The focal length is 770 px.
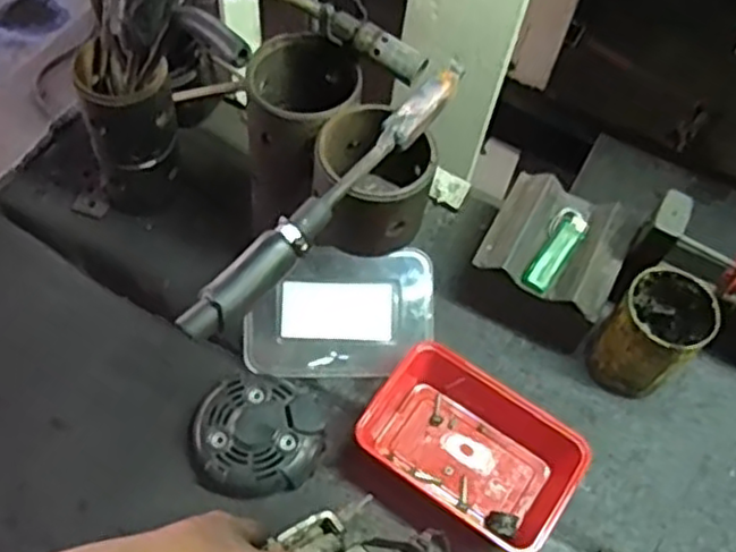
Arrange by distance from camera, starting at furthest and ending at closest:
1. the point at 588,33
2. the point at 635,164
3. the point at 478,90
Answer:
the point at 588,33 > the point at 635,164 > the point at 478,90

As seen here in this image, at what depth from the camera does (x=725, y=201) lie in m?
1.07

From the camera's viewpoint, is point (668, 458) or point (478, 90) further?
point (478, 90)

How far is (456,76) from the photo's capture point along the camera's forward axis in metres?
0.58

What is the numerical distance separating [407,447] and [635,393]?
0.710 feet

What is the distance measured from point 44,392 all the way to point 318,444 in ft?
0.86

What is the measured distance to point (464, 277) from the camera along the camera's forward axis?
2.559 feet

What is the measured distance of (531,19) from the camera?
1.13 meters

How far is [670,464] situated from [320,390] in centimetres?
32.1

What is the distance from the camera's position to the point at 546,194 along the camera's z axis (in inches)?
28.53

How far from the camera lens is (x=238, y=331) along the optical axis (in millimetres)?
702

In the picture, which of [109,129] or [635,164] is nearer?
[109,129]

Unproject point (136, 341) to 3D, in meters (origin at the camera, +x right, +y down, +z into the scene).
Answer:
(-0.224, 0.064, 0.737)

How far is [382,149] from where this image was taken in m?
0.55

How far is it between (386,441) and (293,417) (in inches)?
3.46

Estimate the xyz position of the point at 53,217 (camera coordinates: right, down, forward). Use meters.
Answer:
(-0.325, -0.061, 0.786)

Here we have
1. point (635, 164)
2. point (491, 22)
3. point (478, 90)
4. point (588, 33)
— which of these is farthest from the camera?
point (588, 33)

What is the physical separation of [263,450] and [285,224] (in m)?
0.24

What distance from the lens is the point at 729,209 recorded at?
42.18 inches

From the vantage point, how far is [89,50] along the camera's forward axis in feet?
2.21

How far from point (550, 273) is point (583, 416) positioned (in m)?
0.14

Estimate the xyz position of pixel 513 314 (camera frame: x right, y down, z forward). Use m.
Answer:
(0.142, 0.038, 0.767)

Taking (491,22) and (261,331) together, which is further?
(491,22)
